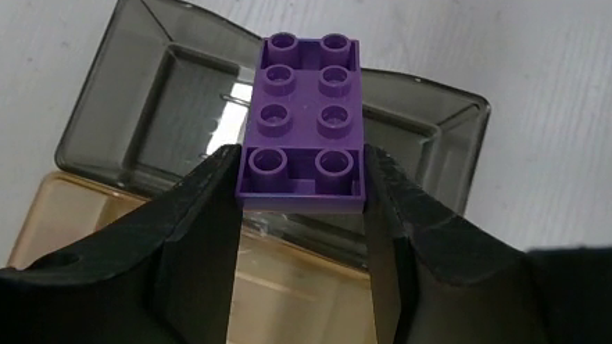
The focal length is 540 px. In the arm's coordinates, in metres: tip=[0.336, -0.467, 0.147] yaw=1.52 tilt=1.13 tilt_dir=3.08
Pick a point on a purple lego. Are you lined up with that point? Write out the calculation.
Purple lego: at (304, 139)
Where the gripper would land if lowered straight down: (300, 156)
Offset right in the picture ≈ 0.001 m
Offset up in the picture ≈ 0.004 m
Picture right, in the arm's axes = (cos(yaw), sin(yaw)) = (cos(1.52), sin(1.52)) = (0.051, 0.999)
Picture up, in the arm's axes = (-sin(yaw), cos(yaw)) = (-0.999, 0.051)
Move = offset right × picture right + offset up × picture up = 0.001 × (0.051, 0.999) + 0.004 × (-0.999, 0.051) = (-0.004, 0.001) m
Goal = tip + move = (0.336, -0.467) + (-0.004, 0.001) = (0.332, -0.466) m
Distance to move = √((-0.004)² + 0.001²) = 0.004 m
Lined up (within 0.02 m)? 0.004 < 0.02, so yes
